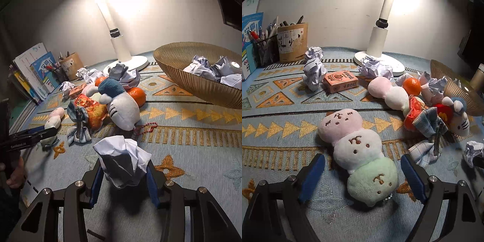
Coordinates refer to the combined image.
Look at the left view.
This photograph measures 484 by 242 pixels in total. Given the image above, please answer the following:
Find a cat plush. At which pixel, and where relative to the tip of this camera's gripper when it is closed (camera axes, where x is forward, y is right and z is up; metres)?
(123,110), offset (0.019, 0.000, 0.062)

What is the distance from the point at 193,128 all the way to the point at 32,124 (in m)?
0.505

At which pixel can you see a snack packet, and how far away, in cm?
(92,108), 19.8 cm

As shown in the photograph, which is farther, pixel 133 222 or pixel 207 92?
pixel 207 92

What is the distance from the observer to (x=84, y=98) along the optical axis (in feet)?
0.704

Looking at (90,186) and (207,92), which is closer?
(90,186)

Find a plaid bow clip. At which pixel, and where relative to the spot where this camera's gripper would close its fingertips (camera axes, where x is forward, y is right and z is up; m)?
[78, 126], offset (0.068, -0.078, 0.039)

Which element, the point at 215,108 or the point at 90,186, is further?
the point at 215,108

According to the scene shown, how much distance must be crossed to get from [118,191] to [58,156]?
0.139 meters

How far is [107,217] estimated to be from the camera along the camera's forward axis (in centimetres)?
9.9

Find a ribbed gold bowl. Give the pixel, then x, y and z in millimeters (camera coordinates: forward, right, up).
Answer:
(205, 87), at (106, 100, 43)

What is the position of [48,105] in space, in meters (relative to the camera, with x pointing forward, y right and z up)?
(0.412, -0.301, 0.074)

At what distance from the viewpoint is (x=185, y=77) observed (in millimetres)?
123

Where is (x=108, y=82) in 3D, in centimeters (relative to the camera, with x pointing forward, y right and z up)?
(14.9, -1.6, 5.3)

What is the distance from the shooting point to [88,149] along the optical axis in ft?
0.589

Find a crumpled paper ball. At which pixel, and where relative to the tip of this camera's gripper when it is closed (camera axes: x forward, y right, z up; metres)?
(123, 160), offset (-0.031, -0.001, 0.015)

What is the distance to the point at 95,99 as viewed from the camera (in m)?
0.222

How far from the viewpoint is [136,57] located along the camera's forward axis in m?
0.371

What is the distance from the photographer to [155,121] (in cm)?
17.3

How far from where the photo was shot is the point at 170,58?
0.778 ft

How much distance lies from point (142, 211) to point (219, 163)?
0.109 m

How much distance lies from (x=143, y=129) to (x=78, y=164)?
0.116 meters
